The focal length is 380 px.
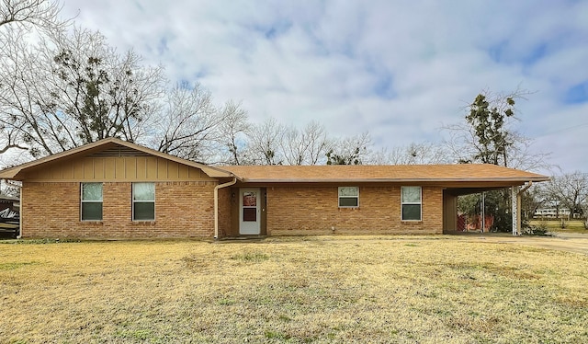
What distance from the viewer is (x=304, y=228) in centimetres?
1466

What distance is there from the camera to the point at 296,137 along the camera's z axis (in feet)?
113

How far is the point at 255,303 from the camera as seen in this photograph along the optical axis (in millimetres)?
4871

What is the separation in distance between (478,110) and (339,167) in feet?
47.4

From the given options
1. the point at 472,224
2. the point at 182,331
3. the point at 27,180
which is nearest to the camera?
the point at 182,331

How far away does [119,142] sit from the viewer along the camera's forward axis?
12438 millimetres

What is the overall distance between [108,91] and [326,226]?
19379 mm

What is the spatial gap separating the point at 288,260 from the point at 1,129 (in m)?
23.8

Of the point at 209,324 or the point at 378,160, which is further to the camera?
the point at 378,160

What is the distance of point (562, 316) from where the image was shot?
4.44 metres

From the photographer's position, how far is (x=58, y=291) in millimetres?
5449

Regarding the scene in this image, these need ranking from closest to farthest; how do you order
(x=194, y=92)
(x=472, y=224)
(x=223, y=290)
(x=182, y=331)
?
(x=182, y=331)
(x=223, y=290)
(x=472, y=224)
(x=194, y=92)

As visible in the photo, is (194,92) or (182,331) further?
(194,92)

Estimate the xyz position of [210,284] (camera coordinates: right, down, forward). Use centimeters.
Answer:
(-127, 172, 585)

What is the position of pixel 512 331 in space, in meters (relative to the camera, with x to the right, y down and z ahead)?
(2.25, 1.64, 3.94)

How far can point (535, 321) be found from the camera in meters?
4.27

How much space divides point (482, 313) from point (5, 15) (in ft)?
45.3

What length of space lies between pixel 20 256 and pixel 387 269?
8.32 metres

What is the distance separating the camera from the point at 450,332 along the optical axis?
12.8 feet

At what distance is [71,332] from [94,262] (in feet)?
15.0

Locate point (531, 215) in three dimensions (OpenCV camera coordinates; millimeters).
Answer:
(20708, 3805, 33344)

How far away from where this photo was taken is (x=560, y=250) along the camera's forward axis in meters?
9.95

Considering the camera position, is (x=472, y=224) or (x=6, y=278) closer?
(x=6, y=278)
